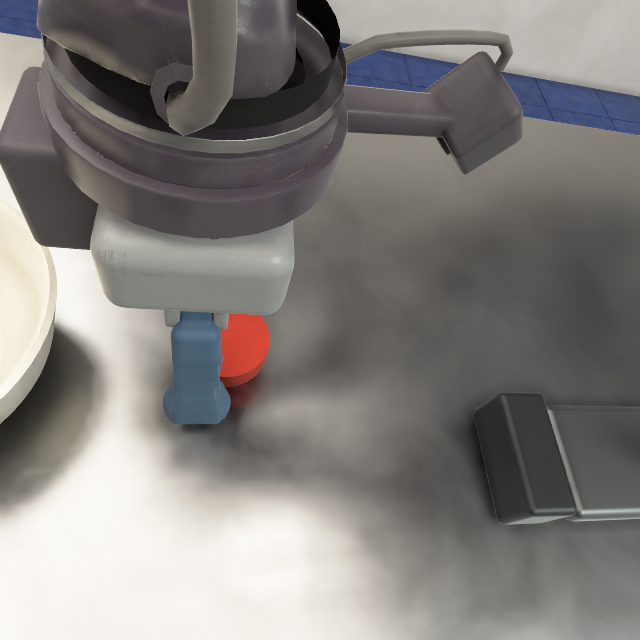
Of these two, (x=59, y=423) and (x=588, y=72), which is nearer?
(x=59, y=423)

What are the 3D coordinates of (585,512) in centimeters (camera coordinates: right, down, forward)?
(11.0, 8.0, 20.0)

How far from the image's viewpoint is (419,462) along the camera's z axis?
0.681 ft

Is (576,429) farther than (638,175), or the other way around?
(638,175)

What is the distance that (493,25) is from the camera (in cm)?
187.5

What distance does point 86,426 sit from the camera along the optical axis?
18.6cm

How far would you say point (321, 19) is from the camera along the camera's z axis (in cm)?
11.2

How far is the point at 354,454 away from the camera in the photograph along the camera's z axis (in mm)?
203

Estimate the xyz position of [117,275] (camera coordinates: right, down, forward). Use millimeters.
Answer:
(-47, -10, 112)

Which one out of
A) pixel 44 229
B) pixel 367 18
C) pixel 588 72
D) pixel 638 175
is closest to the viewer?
pixel 44 229

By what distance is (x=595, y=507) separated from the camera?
0.201 meters

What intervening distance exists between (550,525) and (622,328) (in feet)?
0.422

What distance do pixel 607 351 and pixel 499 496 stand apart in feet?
0.384

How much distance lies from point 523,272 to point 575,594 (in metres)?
0.162

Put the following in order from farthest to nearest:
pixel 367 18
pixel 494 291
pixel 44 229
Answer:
pixel 367 18 → pixel 494 291 → pixel 44 229

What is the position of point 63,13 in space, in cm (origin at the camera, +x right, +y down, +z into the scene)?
(-3.9, -4.7, 7.4)

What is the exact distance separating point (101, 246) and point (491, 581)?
0.185 metres

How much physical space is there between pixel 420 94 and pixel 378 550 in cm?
16.1

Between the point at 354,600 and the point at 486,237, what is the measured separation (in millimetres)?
206

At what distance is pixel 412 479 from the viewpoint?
0.203 metres

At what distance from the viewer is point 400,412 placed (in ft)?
0.713

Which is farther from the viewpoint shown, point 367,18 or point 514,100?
point 367,18

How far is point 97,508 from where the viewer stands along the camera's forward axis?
17.3cm
